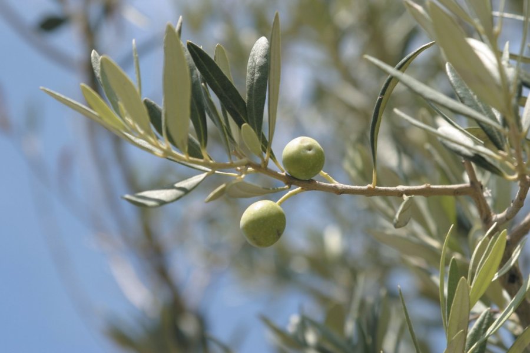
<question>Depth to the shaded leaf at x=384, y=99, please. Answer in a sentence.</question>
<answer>The distance between the camera and the shaded leaf at x=384, y=99 comes out to 336 mm.</answer>
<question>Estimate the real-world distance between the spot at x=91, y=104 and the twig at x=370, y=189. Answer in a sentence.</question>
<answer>A straight line from the spot at x=91, y=104 to the twig at x=370, y=189 would be 105 mm long.</answer>
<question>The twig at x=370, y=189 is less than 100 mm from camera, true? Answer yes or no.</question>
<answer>no</answer>
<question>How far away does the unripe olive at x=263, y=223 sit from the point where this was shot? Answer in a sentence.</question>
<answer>The camera is separated from the unripe olive at x=263, y=223 by 333 mm.</answer>
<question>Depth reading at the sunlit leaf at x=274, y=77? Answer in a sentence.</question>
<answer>The scene depth at the sunlit leaf at x=274, y=77 is 323 mm.</answer>
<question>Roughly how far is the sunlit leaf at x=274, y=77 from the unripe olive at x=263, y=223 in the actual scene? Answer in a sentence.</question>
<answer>The estimated distance from the unripe olive at x=263, y=223 to the sunlit leaf at x=274, y=77 is 54 mm.</answer>
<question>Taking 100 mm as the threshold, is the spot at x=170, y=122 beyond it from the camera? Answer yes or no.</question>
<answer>yes</answer>
